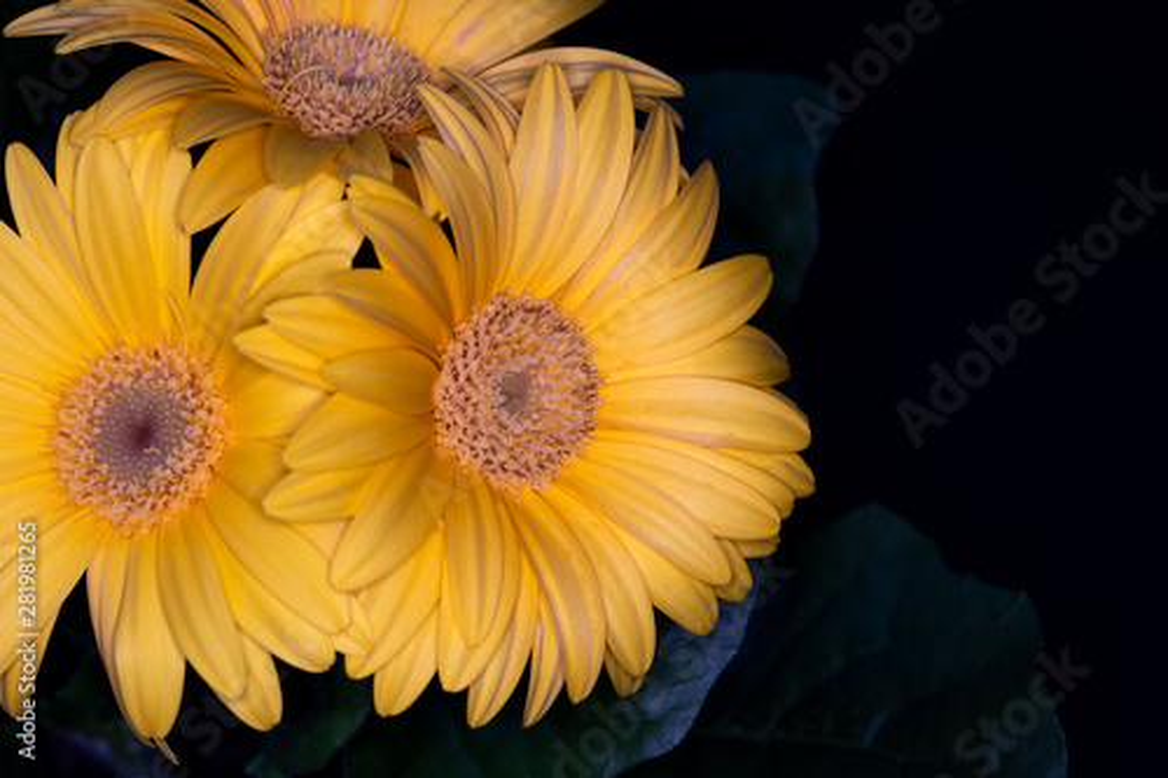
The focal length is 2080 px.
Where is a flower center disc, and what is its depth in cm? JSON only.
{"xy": [517, 393], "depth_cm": 30.6}
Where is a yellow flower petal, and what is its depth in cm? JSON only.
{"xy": [543, 174], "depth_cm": 28.4}
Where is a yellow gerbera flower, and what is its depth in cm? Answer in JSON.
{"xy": [540, 407], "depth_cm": 30.4}
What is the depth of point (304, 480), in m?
0.27
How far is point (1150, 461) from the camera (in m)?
0.42
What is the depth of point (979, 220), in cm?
41.4
